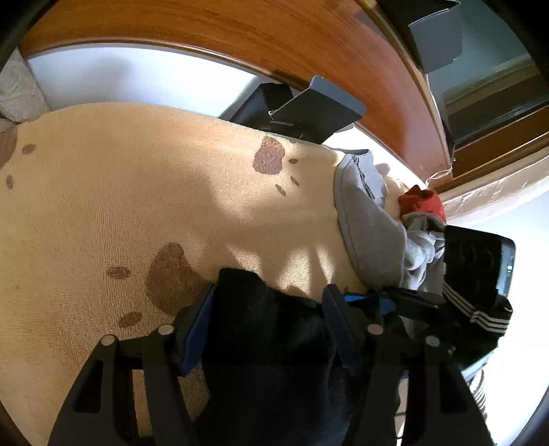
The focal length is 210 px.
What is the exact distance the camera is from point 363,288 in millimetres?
219

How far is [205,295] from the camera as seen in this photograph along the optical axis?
0.327 ft

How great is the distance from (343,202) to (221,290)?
16.5 centimetres

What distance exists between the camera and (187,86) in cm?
13.0

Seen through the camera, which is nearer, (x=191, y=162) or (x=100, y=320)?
(x=100, y=320)

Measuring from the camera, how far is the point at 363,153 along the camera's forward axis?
0.311m

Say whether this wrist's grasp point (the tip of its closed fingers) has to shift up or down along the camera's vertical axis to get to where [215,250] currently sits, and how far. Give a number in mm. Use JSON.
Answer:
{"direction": "up", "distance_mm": 24}

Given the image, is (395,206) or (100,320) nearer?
(100,320)

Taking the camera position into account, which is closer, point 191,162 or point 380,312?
point 191,162

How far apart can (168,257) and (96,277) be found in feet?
0.147

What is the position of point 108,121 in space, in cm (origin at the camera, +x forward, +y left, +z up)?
(9.7, 11.0, 7.6)

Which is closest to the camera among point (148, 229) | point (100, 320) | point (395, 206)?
point (100, 320)

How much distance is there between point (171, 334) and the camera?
0.231 feet

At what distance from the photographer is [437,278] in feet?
0.926

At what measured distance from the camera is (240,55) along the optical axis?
0.367 feet

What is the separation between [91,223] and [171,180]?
2.29 inches

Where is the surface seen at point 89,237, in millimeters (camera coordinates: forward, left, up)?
(82, 97, -2)

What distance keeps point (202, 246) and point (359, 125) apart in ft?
0.779

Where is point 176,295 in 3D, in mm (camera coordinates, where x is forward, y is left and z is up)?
(106, 52, -35)

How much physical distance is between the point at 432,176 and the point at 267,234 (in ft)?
1.909

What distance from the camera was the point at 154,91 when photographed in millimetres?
121

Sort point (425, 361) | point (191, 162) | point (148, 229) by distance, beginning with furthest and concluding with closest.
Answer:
point (191, 162), point (148, 229), point (425, 361)

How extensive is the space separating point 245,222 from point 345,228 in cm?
11.9

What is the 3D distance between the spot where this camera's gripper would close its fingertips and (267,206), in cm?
6.6

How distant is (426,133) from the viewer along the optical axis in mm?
245

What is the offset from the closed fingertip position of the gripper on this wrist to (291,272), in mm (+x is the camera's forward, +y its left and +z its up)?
(31, -17, 5)

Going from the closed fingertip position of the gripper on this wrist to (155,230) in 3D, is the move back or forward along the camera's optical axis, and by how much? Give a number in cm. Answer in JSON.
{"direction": "back", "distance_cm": 2.2}
